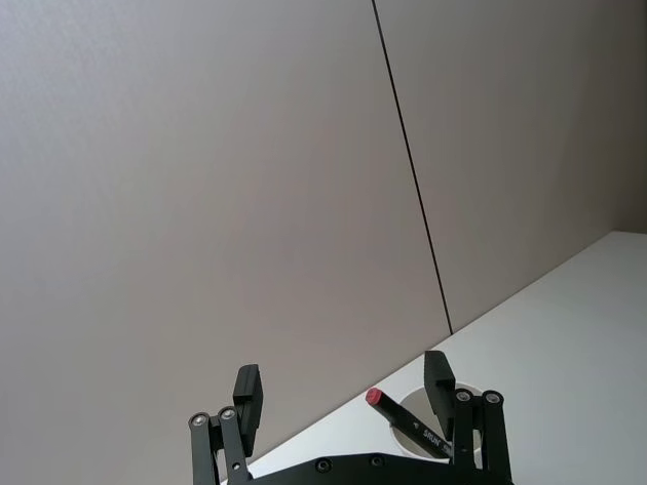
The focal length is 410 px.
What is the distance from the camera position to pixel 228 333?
467 mm

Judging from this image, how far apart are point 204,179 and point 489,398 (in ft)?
1.172

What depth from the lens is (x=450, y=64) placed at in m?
0.545

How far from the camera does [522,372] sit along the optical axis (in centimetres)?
51.1

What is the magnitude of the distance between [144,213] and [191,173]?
0.062m

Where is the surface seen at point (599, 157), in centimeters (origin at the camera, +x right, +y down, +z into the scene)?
(50.3, -15.6, 72.7)

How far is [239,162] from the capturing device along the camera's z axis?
443 mm

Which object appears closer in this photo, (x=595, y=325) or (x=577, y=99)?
(x=595, y=325)

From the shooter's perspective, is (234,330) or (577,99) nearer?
(234,330)

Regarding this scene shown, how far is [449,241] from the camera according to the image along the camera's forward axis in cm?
59.9

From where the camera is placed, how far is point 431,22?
521 millimetres

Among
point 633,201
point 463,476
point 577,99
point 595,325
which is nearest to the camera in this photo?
point 463,476

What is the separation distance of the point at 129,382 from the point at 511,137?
0.617 m

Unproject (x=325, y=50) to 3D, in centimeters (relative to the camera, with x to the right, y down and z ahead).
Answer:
(0.2, -22.4, 46.7)

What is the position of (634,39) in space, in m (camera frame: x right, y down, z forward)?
(0.557, -0.365, 0.712)

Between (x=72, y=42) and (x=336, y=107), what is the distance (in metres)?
0.272

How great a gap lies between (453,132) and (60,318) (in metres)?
0.525

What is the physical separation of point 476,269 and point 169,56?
510mm

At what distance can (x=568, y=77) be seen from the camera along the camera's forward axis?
0.653 m

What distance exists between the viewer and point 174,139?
1.344 ft

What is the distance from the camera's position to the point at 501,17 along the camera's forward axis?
1.868 feet

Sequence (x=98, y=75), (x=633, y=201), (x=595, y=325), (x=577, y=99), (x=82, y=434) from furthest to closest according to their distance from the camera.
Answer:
(x=633, y=201), (x=577, y=99), (x=595, y=325), (x=82, y=434), (x=98, y=75)

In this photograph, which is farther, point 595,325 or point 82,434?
point 595,325
